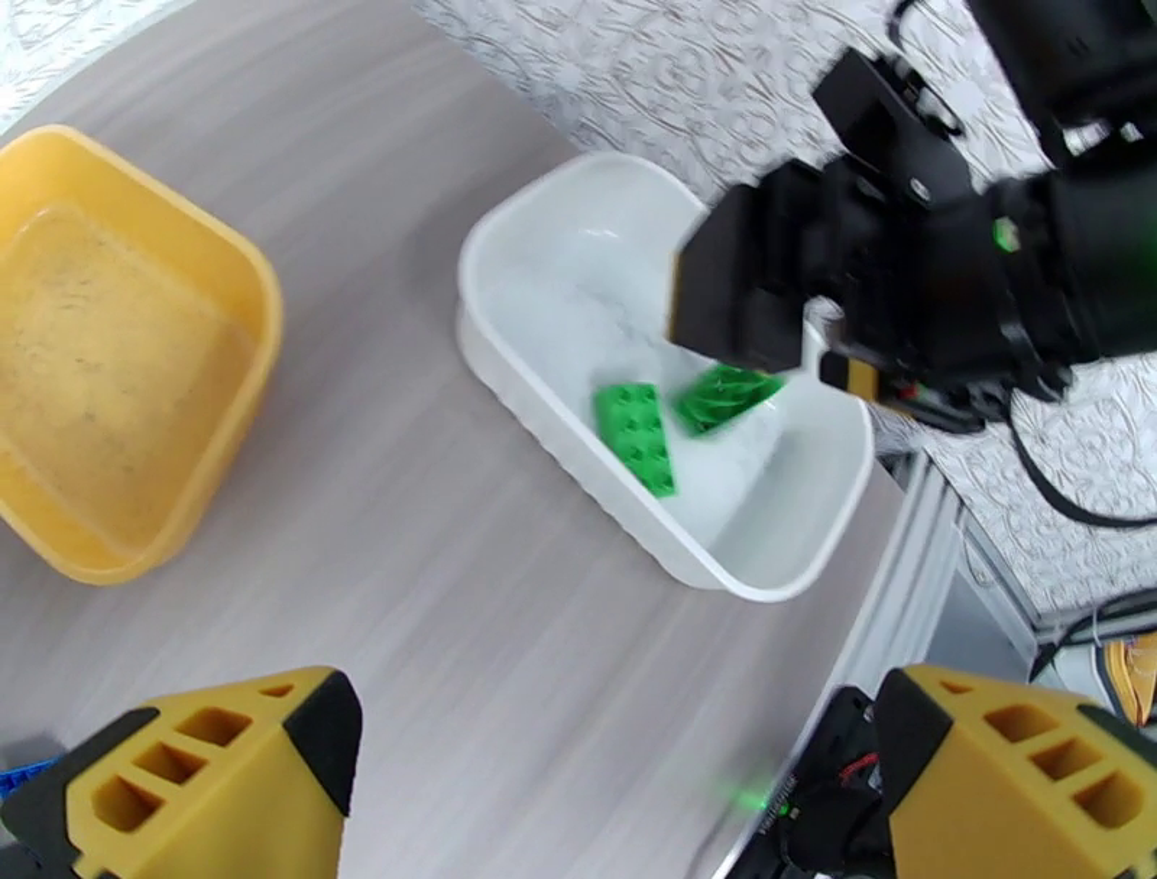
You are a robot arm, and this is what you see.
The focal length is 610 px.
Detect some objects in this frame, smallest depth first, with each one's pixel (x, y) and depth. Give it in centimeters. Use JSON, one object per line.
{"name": "green toy brick", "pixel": [628, 417], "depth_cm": 32.4}
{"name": "white plastic bin", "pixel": [564, 284], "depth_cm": 36.2}

